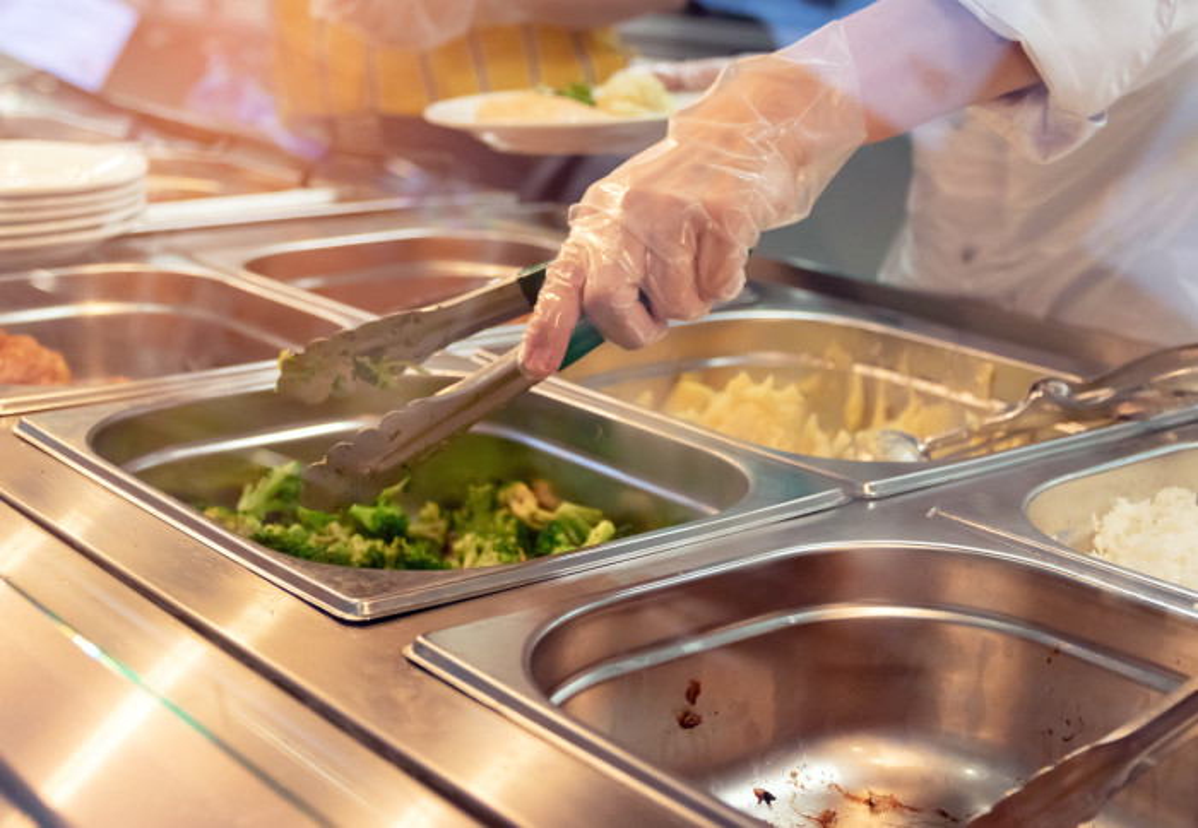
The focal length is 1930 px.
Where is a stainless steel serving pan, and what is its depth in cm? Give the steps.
Location: (490, 450)
Opposite edges: (17, 430), (839, 498)
Size in pixels = sqrt((839 - 17)^2 + (498 - 430)^2) = 825 px
True size: about 39.5 cm
Distance from the camera = focal length * true size / size in pixels = 1930 * 39.5 / 825 = 92.4 cm
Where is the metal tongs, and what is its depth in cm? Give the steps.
Location: (427, 413)
Opposite edges: (303, 471), (543, 283)
Size in pixels = sqrt((543 - 303)^2 + (471 - 283)^2) = 305 px
True size: about 13.1 cm
Distance from the camera = focal length * true size / size in pixels = 1930 * 13.1 / 305 = 82.9 cm
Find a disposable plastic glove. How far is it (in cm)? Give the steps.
Location: (702, 201)
Opposite edges: (524, 368), (849, 57)
Size in pixels = sqrt((849 - 524)^2 + (368 - 57)^2) = 450 px
True size: about 20.1 cm
Distance from the camera = focal length * true size / size in pixels = 1930 * 20.1 / 450 = 86.2 cm
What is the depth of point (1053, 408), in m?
0.962
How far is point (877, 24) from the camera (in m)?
0.887
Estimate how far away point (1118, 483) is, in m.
0.902
